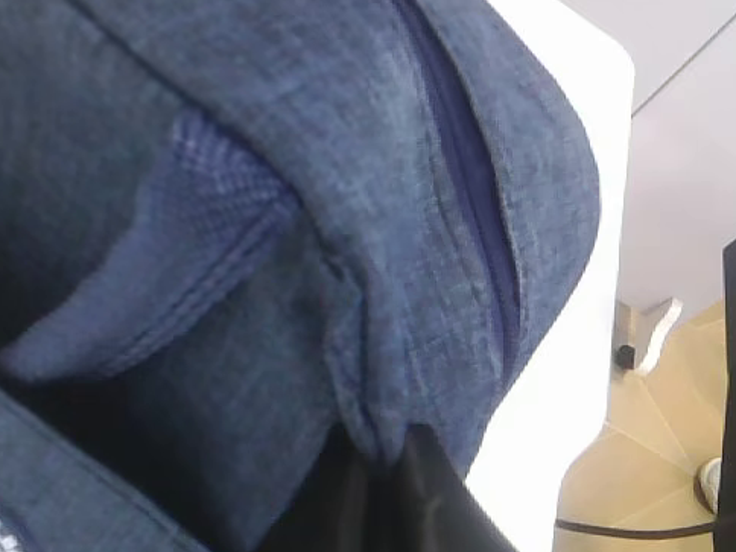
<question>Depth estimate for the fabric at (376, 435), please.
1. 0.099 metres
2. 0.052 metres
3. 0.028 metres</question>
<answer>1</answer>
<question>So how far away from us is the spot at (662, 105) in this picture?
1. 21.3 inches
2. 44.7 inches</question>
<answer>2</answer>
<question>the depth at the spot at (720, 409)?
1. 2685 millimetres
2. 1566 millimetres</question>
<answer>2</answer>
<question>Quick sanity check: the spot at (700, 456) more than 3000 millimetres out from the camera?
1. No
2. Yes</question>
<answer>1</answer>
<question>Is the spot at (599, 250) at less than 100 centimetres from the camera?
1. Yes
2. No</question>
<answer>1</answer>
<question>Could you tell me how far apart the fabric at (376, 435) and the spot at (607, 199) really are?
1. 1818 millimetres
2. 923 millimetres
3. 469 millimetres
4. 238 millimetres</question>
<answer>3</answer>
